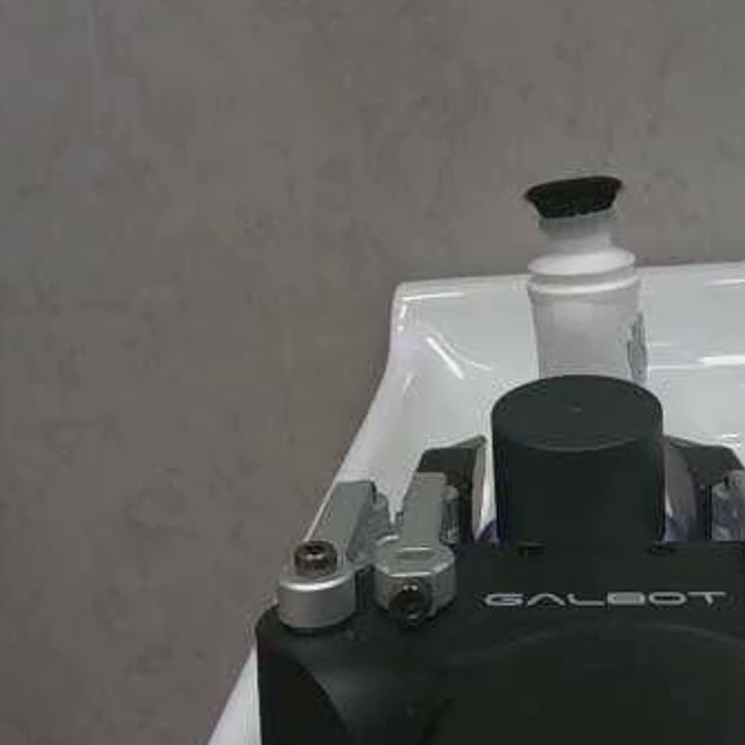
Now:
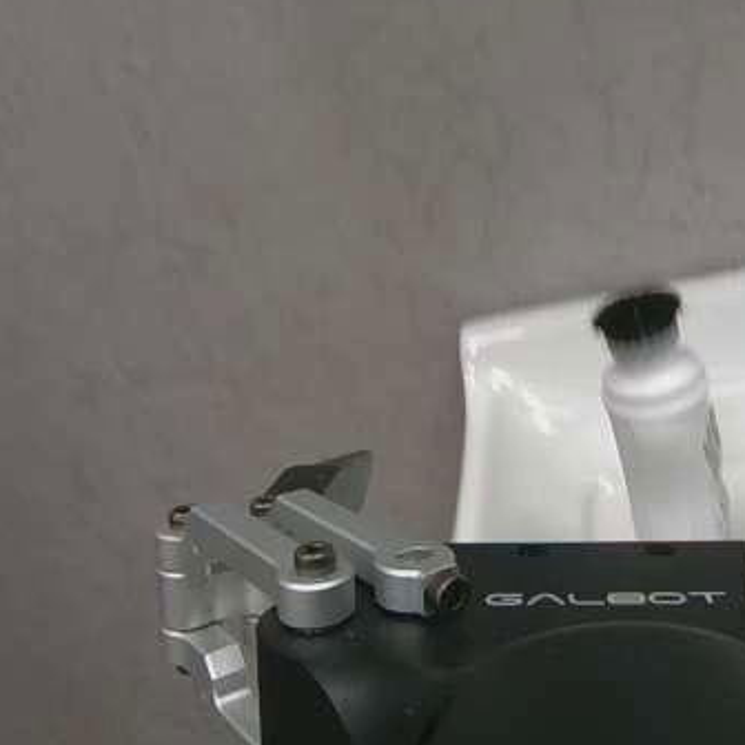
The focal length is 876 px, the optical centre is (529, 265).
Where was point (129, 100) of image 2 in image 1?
[101, 0]
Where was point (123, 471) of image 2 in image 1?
[14, 405]
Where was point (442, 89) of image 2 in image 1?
[415, 33]
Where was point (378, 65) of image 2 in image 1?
[355, 0]
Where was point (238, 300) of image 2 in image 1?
[172, 228]
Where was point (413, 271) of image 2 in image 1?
[358, 221]
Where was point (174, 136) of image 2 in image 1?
[139, 43]
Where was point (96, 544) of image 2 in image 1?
out of view
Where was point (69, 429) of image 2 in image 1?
out of view
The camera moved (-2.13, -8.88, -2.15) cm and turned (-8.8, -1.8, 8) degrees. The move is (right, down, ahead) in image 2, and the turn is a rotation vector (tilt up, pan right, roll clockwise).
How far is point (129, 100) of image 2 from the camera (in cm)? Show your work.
Match in image 1: (101, 0)
Lens distortion: small
With the camera's turn undone = (101, 0) rotated by (8.8, 1.8, -8) degrees = (69, -85)
Shift in y = -85 − 100 = -185 px
Pixels from centre = -85 − 265 = -350 px
Depth = (focal length × move down − pixels from centre × move ahead) / shift = (876 × (-8.88) − (-350) × (-2.15)) / (-185) = (-7778.88 − 752.5) / (-185) = -8531.38 / (-185) = 46.1 cm
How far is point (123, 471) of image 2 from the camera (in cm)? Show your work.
Match in image 1: (14, 405)
Lens distortion: small
With the camera's turn undone = (14, 405) rotated by (8.8, 1.8, -8) degrees = (74, 334)
Shift in y = 334 − 471 = -137 px
Pixels from centre = 334 − 265 = 69 px
Depth = (focal length × move down − pixels from centre × move ahead) / shift = (876 × (-8.88) − 69 × (-2.15)) / (-137) = (-7778.88 − (-148.35)) / (-137) = -7630.53 / (-137) = 55.7 cm
